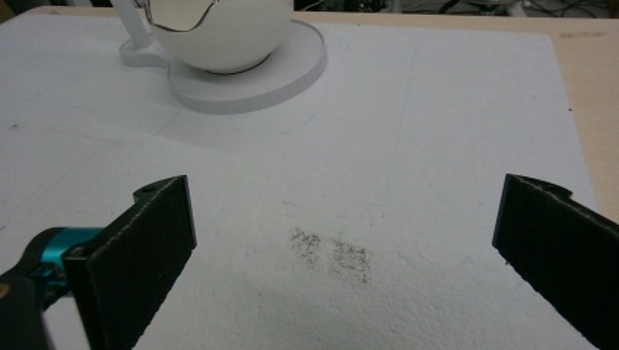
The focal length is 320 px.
Input: Depth-wise, the spot at pixel (205, 212) or the spot at pixel (476, 330): which comes first? Tell me briefly.
Output: The closer one is the spot at pixel (476, 330).
Input: Under 0.1 m from the camera, the spot at pixel (578, 178)? True or false?
Output: False
Input: quick q: the spot at pixel (170, 333) under 0.1 m from the cam? True or false?
Output: False
